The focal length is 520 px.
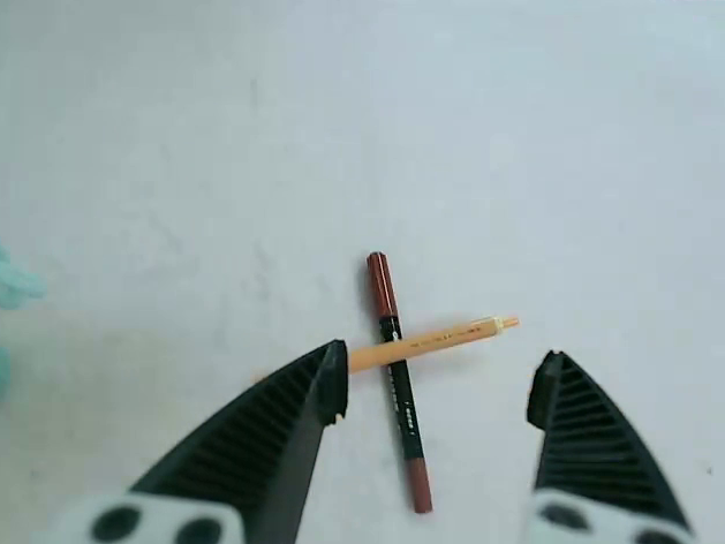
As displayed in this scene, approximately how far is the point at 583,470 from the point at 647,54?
471 millimetres

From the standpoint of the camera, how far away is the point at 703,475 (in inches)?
11.77

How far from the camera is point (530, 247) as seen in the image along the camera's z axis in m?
0.35

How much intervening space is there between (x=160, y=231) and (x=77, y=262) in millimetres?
47

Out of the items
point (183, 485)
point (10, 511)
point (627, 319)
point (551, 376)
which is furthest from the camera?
point (627, 319)

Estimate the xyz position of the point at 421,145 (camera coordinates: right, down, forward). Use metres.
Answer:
(0.042, -0.090, 0.369)

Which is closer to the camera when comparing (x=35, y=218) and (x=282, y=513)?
(x=282, y=513)

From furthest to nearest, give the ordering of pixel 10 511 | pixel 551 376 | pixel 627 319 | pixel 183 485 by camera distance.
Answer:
pixel 627 319 > pixel 10 511 > pixel 551 376 > pixel 183 485

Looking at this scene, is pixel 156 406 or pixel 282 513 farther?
pixel 156 406

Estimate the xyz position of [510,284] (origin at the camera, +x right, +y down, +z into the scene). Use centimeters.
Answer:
(9.5, 0.8, 33.2)

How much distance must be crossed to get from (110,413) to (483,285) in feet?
0.73

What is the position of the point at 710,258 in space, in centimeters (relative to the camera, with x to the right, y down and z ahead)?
(24.6, -0.9, 36.3)

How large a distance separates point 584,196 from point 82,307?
331 millimetres

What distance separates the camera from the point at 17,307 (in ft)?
0.92

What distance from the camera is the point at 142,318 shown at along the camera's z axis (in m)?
0.29

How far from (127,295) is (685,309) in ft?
1.15

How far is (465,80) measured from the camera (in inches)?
15.85

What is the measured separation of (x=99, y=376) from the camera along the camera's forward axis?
27.2 cm

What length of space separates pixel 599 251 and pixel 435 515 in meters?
0.20

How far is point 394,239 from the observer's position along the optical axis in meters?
0.33

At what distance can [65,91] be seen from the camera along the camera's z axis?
0.34m

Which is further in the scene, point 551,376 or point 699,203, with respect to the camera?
point 699,203

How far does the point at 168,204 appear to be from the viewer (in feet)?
1.05
